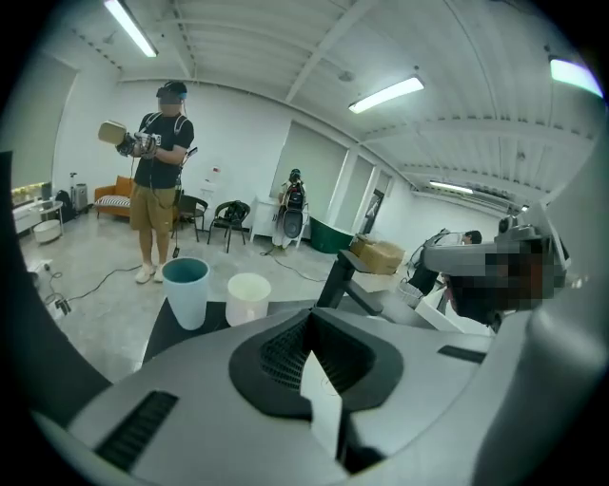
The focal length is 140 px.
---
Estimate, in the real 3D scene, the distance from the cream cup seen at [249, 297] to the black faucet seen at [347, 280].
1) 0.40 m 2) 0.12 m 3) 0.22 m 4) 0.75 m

3)

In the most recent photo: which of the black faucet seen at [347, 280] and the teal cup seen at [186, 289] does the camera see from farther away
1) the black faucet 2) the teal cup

1)

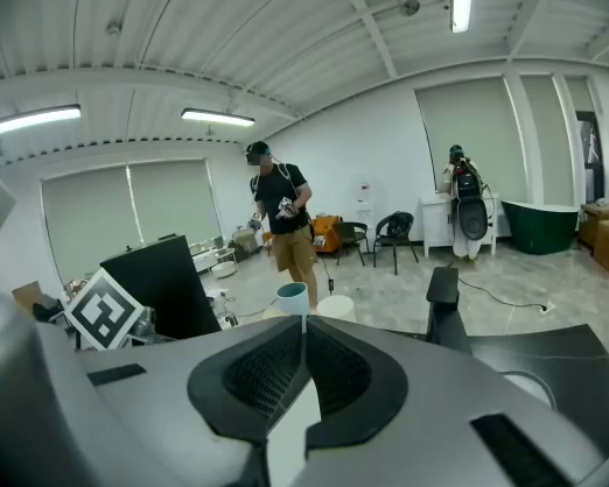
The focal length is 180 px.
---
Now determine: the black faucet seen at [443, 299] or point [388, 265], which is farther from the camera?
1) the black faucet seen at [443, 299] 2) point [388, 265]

2)

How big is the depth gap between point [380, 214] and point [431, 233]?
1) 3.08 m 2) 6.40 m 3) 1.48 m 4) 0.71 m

4)

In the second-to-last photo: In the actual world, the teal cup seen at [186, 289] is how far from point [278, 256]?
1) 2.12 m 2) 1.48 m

1)

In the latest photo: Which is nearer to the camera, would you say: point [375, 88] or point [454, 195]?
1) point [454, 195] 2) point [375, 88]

1)

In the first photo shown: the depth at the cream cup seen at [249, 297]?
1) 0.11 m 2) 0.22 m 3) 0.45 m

2)

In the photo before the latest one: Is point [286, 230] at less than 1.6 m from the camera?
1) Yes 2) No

2)

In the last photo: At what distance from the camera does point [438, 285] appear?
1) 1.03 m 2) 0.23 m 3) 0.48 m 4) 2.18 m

2)

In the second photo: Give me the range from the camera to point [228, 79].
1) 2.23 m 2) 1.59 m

2)

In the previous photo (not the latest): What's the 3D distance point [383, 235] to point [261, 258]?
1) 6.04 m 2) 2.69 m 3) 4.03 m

3)

